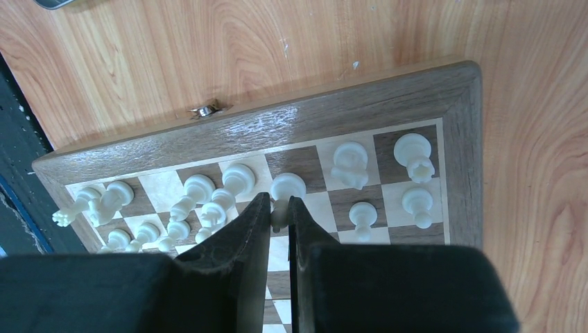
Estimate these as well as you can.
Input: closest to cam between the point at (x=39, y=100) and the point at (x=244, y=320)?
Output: point at (x=244, y=320)
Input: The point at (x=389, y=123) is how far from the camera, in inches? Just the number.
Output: 5.9
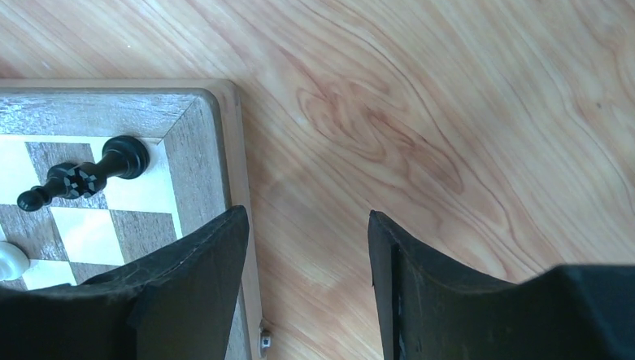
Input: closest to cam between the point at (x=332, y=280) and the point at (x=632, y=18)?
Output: point at (x=632, y=18)
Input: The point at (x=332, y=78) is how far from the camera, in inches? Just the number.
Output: 5.5
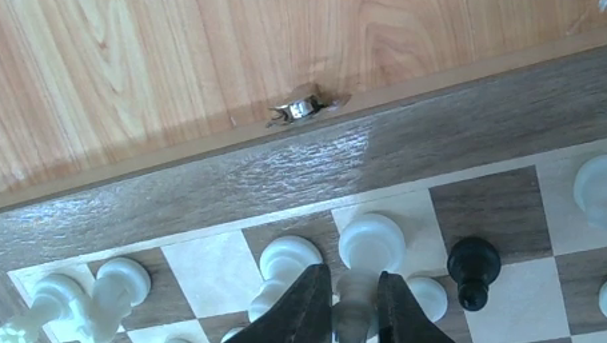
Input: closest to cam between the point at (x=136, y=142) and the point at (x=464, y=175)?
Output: point at (x=464, y=175)
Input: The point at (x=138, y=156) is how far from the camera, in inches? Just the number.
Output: 8.3
